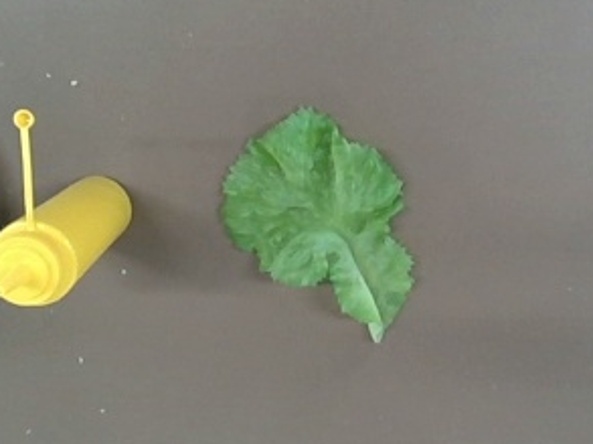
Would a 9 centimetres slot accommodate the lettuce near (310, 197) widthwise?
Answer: no
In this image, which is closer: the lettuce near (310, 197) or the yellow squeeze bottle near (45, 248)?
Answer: yellow squeeze bottle
